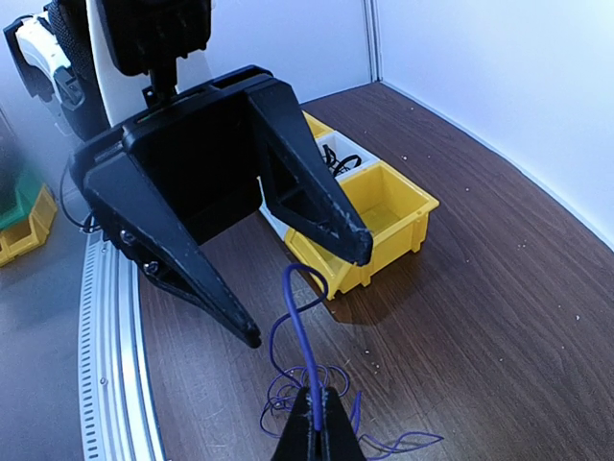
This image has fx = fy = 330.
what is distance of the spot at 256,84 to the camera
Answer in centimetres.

~12.7 centimetres.

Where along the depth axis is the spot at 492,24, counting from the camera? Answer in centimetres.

~45.6 centimetres.

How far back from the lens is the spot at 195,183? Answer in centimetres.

~13.4 centimetres.

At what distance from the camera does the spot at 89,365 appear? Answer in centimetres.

~37.8 centimetres.

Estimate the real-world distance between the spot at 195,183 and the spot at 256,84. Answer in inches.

~2.0 inches.

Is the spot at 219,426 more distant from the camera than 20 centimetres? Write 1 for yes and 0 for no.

1

